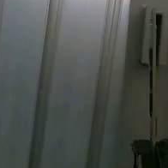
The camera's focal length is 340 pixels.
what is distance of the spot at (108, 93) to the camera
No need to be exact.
roughly 23 centimetres
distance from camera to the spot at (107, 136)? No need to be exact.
roughly 24 centimetres
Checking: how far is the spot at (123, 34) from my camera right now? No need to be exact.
roughly 23 centimetres
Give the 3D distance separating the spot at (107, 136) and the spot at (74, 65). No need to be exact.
roughly 5 centimetres
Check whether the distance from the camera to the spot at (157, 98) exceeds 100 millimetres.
yep
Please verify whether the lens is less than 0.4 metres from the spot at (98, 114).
yep
